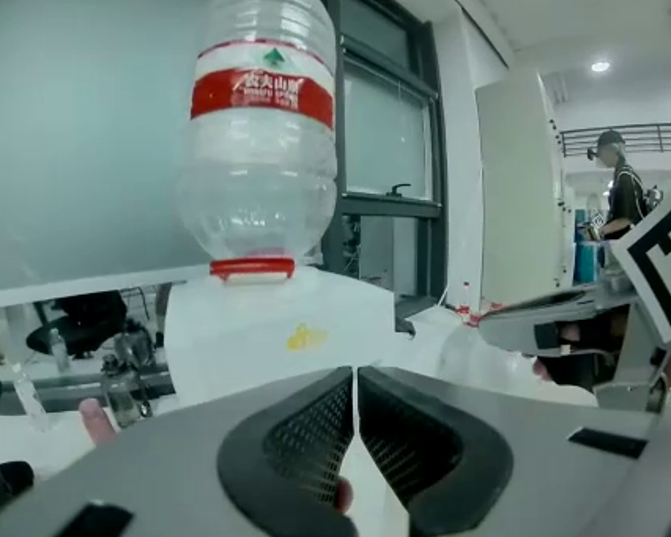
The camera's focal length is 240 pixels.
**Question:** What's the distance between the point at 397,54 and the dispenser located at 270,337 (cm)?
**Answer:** 192.9

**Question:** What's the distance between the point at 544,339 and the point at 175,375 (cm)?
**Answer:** 30.2

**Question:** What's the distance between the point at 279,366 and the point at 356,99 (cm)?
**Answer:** 123.7

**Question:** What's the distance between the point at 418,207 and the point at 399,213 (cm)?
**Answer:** 18.3

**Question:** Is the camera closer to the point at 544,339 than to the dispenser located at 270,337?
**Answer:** Yes

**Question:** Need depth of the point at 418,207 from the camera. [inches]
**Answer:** 51.7

